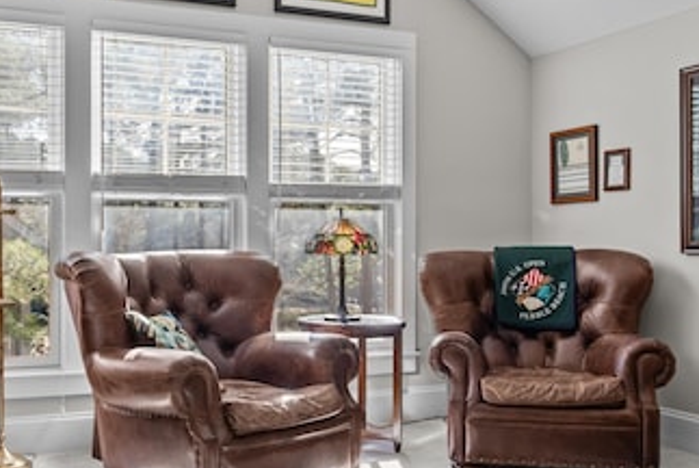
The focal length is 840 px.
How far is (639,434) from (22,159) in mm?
3139

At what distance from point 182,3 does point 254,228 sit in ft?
4.17

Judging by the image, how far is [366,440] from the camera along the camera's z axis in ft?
14.3

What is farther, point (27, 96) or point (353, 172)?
point (353, 172)

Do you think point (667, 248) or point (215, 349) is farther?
point (667, 248)

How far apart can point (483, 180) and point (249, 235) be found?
1590 mm

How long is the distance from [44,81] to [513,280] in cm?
262

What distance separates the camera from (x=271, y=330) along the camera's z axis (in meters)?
4.27

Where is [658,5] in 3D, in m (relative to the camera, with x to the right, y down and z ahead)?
(1.58, -1.18, 4.65)

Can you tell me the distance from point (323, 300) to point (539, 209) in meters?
1.54

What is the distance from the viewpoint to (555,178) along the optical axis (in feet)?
17.6

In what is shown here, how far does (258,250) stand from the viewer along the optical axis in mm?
4711

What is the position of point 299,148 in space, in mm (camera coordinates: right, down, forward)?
(-293, -488, 4843)

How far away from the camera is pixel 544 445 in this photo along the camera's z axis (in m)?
3.85

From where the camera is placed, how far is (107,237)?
14.1 ft

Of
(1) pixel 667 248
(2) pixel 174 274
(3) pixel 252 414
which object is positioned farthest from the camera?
(1) pixel 667 248

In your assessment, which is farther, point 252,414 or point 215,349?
point 215,349

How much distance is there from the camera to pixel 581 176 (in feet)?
17.1

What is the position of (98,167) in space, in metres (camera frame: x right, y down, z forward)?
(-1.29, -0.34, 4.24)

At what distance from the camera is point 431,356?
4.12 meters

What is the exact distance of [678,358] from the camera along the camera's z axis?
15.2 ft

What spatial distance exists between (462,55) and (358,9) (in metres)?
0.75

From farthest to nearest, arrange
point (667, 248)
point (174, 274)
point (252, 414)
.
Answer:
point (667, 248) → point (174, 274) → point (252, 414)
